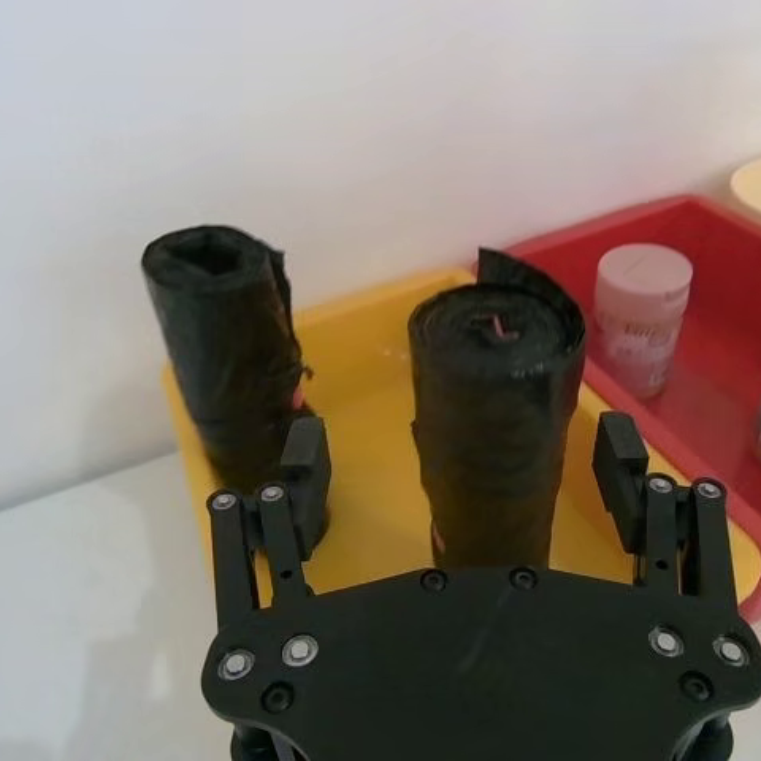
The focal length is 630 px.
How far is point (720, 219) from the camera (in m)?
0.416
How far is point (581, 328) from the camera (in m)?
0.172
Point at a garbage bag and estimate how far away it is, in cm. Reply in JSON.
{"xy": [500, 341], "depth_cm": 17.0}
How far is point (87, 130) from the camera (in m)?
0.256
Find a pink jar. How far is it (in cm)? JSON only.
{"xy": [644, 278], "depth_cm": 33.9}
